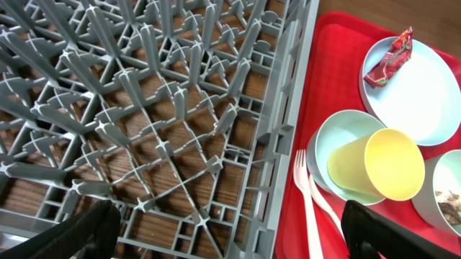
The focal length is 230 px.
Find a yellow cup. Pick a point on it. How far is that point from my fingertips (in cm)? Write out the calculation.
Where the fingertips would meet: at (228, 212), depth ≈ 9.5 cm
Yellow cup: at (377, 164), depth ≈ 27.6 cm
Forward = object depth - fingertip depth = 27.6 - 9.5 = 18.1 cm
Right of the fingertips ≈ 17.5 cm
Down from the fingertips ≈ 0.7 cm
Straight-line distance = sqrt(forward^2 + right^2 + down^2) = sqrt(18.1^2 + 17.5^2 + 0.7^2) = 25.2 cm
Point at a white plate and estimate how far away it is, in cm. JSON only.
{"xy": [415, 105], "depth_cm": 38.2}
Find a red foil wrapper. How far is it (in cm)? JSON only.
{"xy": [378, 76], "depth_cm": 35.1}
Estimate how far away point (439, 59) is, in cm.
39.0
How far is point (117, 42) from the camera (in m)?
0.297
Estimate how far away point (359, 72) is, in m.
0.378
